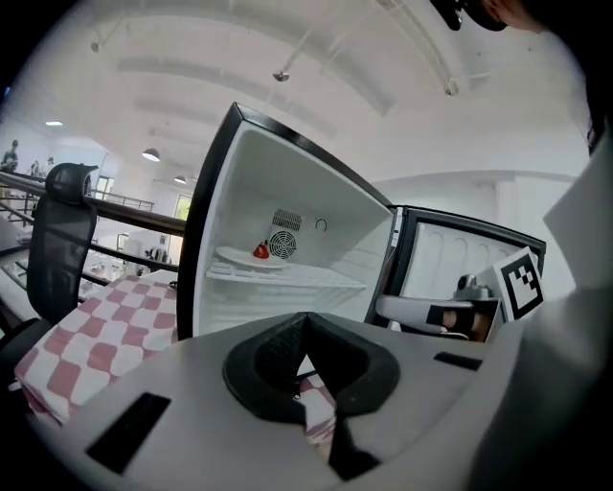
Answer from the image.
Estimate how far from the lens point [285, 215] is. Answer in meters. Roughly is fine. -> About 0.40 m.
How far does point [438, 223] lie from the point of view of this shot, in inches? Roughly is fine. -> The camera is 10 in from point [438, 223].
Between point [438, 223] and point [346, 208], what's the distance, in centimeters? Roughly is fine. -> ~22 cm
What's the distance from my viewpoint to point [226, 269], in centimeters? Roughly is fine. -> I'd estimate 20 cm.
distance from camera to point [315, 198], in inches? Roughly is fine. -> Somewhere near 13 in.
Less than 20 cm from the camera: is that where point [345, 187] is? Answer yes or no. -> No
